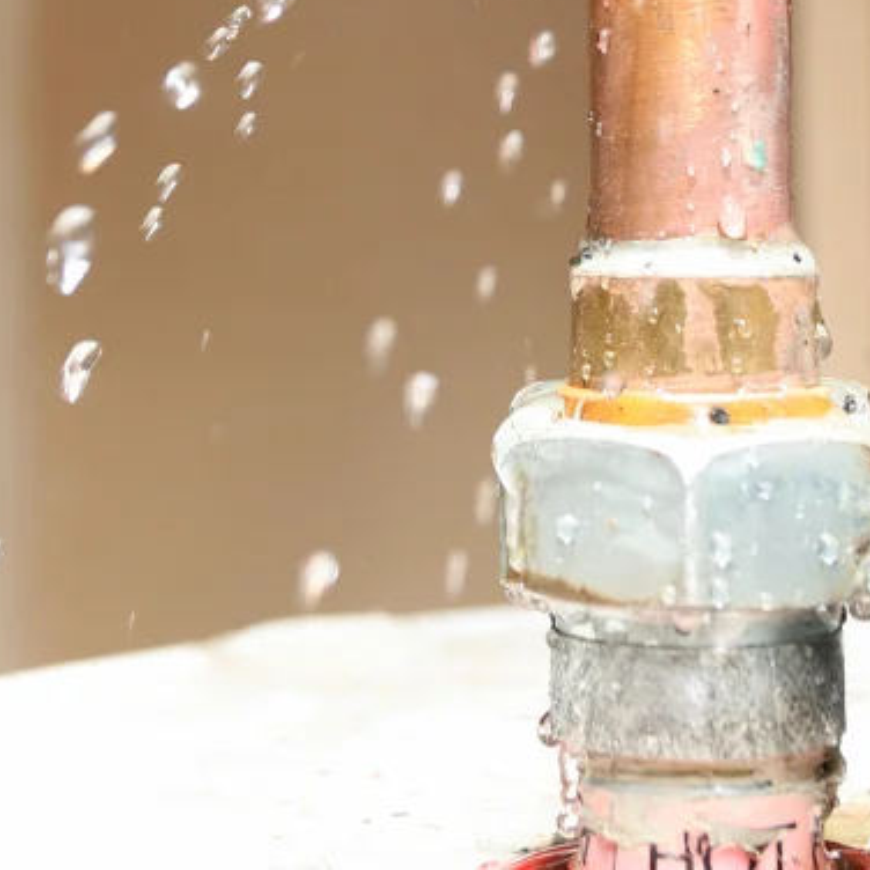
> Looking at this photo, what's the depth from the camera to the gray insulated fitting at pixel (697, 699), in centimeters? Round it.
31 cm
